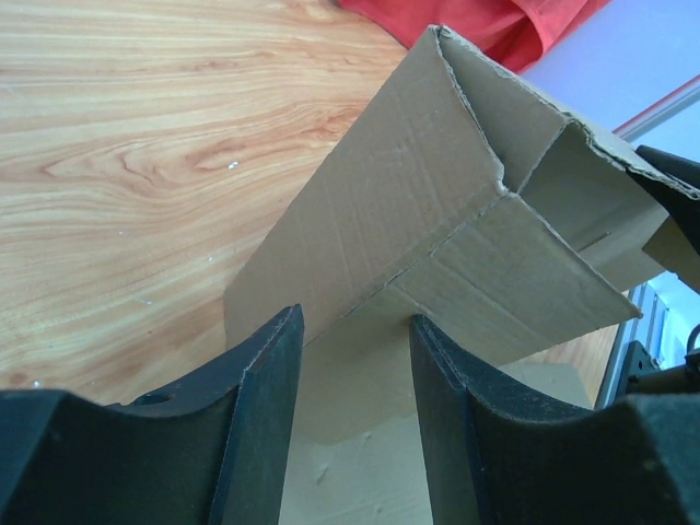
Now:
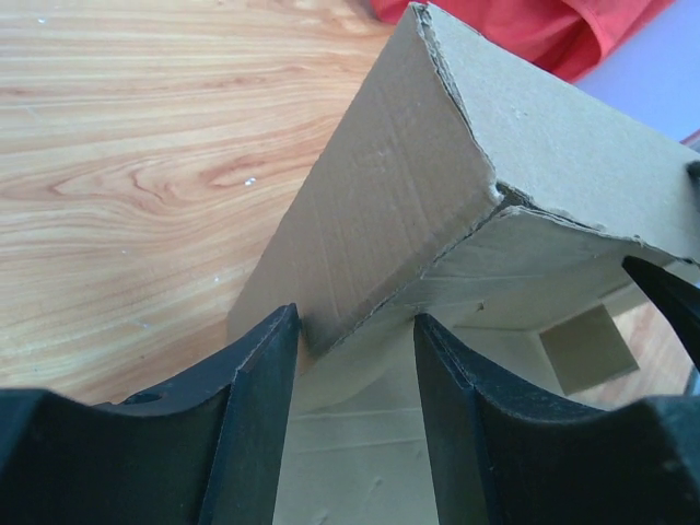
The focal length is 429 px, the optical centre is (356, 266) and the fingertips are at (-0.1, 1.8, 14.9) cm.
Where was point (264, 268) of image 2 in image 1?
[268, 248]
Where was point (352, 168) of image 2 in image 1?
[369, 161]
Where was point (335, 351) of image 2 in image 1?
[346, 321]
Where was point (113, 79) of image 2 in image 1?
[91, 59]
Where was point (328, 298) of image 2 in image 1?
[342, 274]
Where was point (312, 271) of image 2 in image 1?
[324, 251]
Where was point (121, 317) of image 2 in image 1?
[126, 295]
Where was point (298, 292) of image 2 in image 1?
[307, 270]
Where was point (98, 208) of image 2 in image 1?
[92, 190]
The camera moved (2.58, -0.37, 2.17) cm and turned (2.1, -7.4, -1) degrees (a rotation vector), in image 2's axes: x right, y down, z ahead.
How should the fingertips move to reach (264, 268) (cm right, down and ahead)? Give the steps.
Same point in image 1: (268, 248)
Lens distortion: small
Without the rotation = (268, 248) rotated by (-2.1, 7.4, 1) degrees = (325, 263)
Parallax in x = 325 − 264 = 61 px
Pixels from centre = 325 − 356 = -31 px
Depth = (focal length × move right − pixels from centre × move ahead) / parallax = (429 × 2.58 − (-31) × 2.17) / 61 = (1106.82 − (-67.27)) / 61 = 1174.09 / 61 = 19.2 cm
Right of the camera = (x − centre x) × depth / focal length = (264 − 356) × 19.2 / 429 = -4.1 cm
Down from the camera = (y − centre y) × depth / focal length = (268 − 266) × 19.2 / 429 = 0.1 cm
Offset = (right, down, depth) − fingertips = (-4.1, 0.1, 19.2) − (-0.1, 1.8, 14.9) = (-4.0, -1.7, 4.3) cm
Between the fingers? no
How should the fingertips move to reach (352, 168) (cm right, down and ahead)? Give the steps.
Same point in image 1: (369, 161)
Lens distortion: small
Without the rotation = (369, 161) rotated by (-2.1, 7.4, 1) degrees = (426, 177)
Parallax in x = 426 − 352 = 74 px
Pixels from centre = 426 − 356 = 70 px
Depth = (focal length × move right − pixels from centre × move ahead) / parallax = (429 × 2.58 − 70 × 2.17) / 74 = (1106.82 − 151.9) / 74 = 954.92 / 74 = 12.9 cm
Right of the camera = (x − centre x) × depth / focal length = (352 − 356) × 12.9 / 429 = -0.1 cm
Down from the camera = (y − centre y) × depth / focal length = (168 − 266) × 12.9 / 429 = -2.9 cm
Offset = (right, down, depth) − fingertips = (-0.1, -2.9, 12.9) − (-0.1, 1.8, 14.9) = (0.0, -4.7, -2.0) cm
Between the fingers? no
